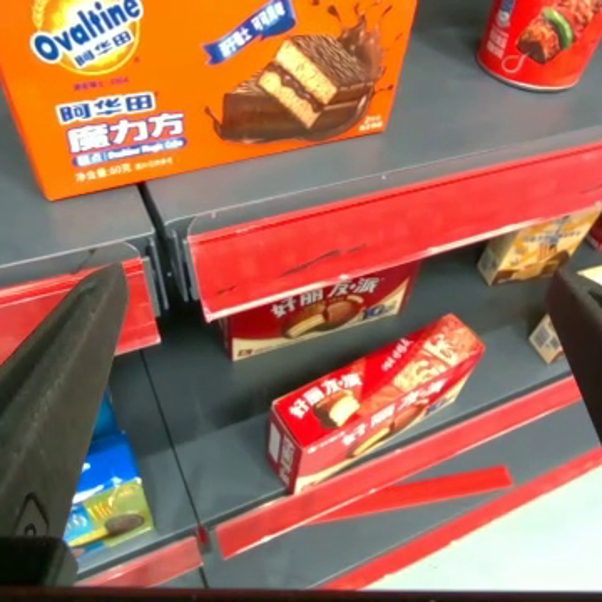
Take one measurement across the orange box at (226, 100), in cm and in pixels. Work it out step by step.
True size ≈ 17.5 cm
Endpoints: (9, 100), (393, 100)
Size in pixels = 393 - 9 = 384 px
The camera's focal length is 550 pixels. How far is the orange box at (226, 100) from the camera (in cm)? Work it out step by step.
Depth = focal length × true size / size in pixels = 550 × 17.5 / 384 = 25.1 cm
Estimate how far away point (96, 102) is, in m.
0.22
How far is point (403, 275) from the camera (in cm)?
69.6
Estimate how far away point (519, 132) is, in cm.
30.6
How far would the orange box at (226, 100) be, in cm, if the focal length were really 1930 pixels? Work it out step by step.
Depth = focal length × true size / size in pixels = 1930 × 17.5 / 384 = 88.0 cm
